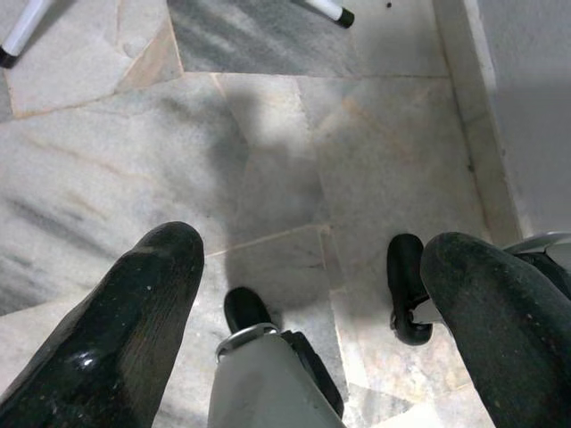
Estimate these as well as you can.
Find the distance between the spot at pixel (82, 190) and the camera. Tell me briefly.
It's 61.9 cm away.
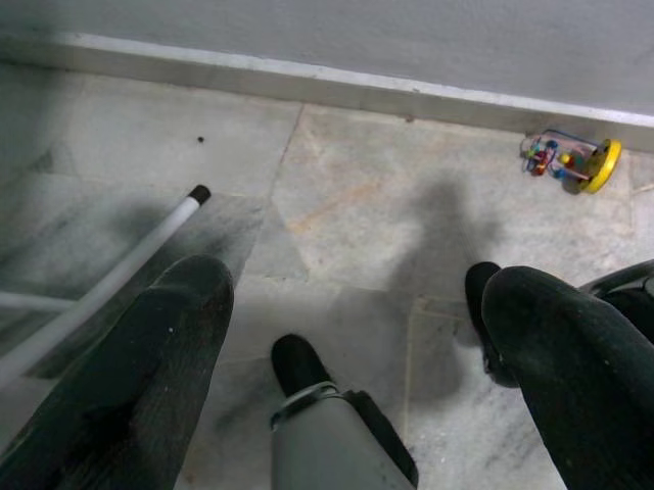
Find the distance between the spot at pixel (189, 307) and the camera. Tell me briefly.
It's 7.1 cm away.
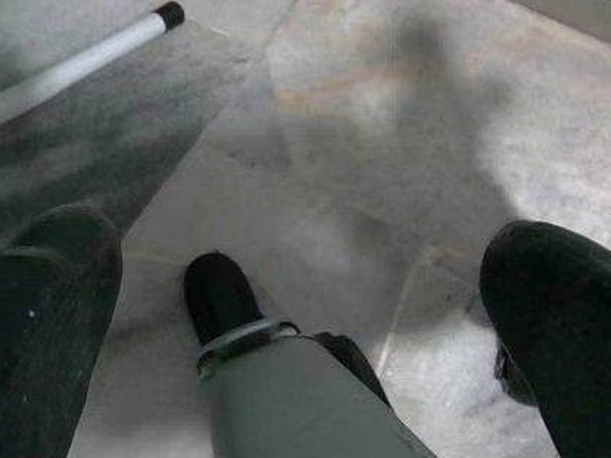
Find the distance between the spot at pixel (86, 192) and the camera. Tell me briefly.
It's 63.7 cm away.
